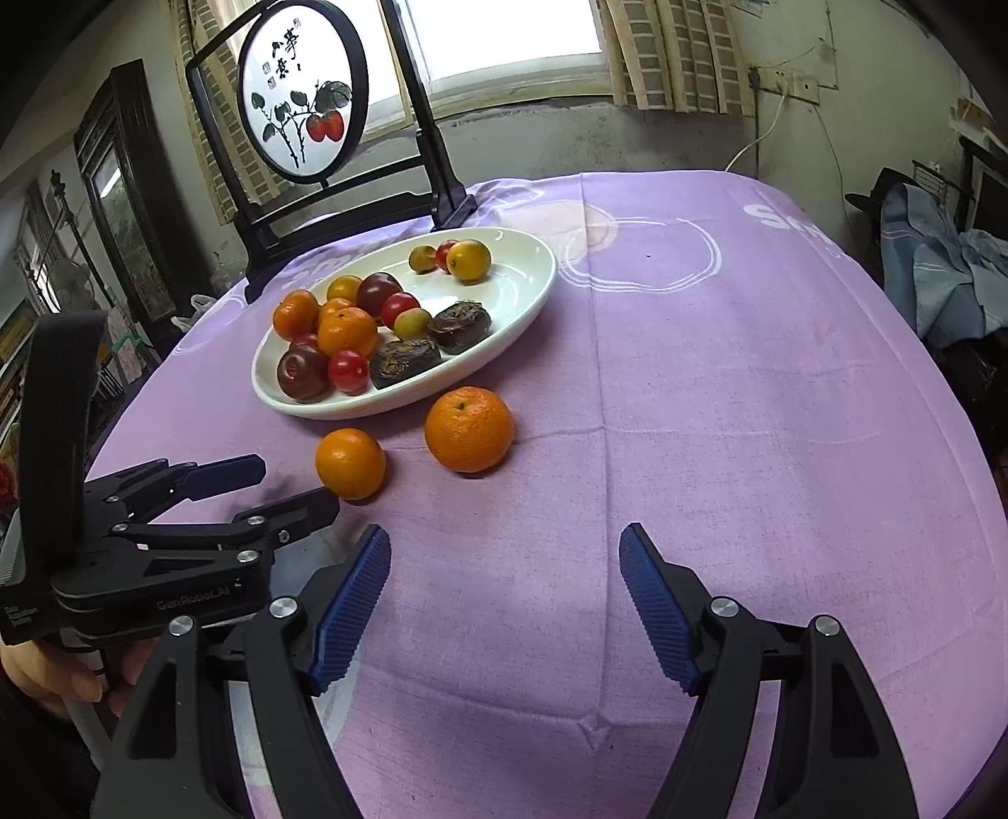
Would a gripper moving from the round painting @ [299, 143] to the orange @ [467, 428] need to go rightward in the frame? Yes.
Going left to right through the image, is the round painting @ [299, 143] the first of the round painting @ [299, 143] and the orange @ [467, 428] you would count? Yes.
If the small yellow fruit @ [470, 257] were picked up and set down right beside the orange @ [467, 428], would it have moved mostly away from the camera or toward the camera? Toward the camera.
